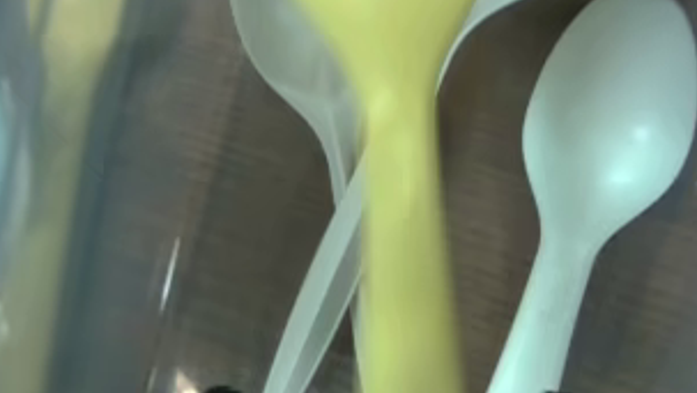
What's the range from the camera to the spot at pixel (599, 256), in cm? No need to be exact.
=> around 17 cm
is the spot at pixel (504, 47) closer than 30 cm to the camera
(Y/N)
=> Y
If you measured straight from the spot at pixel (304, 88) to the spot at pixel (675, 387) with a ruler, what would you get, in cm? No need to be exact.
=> around 11 cm
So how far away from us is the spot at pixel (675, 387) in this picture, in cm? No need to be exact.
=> around 17 cm
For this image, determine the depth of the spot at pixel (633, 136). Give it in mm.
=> around 157 mm
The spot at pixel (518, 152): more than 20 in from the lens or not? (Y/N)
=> N
